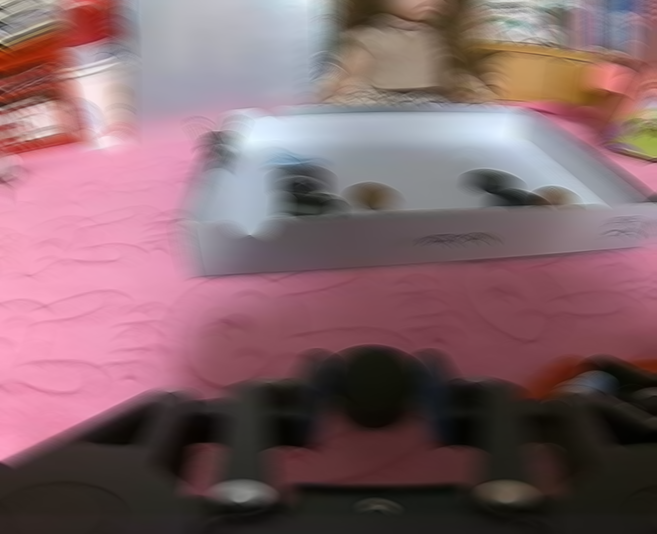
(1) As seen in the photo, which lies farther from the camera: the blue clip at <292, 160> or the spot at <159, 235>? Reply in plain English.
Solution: The blue clip at <292, 160>, I'd say.
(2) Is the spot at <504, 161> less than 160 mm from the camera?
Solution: No.
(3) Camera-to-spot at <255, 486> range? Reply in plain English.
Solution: About 64 mm.
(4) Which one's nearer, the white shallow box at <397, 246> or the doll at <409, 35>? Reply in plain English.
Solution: That would be the white shallow box.
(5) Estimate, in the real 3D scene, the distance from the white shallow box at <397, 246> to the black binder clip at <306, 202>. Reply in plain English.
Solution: It's about 77 mm.
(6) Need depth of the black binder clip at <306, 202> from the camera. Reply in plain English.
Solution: The camera is 291 mm from the black binder clip at <306, 202>.
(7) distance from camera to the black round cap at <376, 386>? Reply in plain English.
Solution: Estimated at 161 mm.
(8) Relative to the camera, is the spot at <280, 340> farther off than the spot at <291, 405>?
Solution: Yes.
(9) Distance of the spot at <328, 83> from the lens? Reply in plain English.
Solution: Looks like 458 mm.
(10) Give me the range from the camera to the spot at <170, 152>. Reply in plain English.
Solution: Somewhere near 432 mm.
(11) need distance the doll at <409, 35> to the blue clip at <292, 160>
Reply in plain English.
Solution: I get 216 mm.
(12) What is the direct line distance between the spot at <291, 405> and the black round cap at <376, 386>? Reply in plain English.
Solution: About 65 mm, straight-line.
